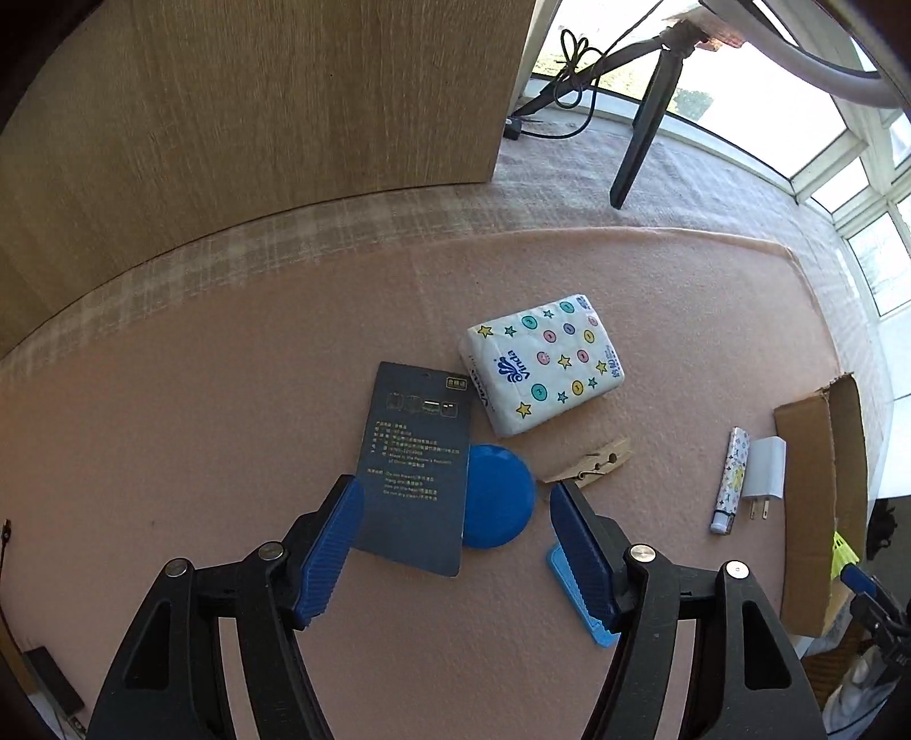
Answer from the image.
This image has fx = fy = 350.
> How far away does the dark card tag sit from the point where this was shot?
15.4 centimetres
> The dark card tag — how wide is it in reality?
4.9 centimetres
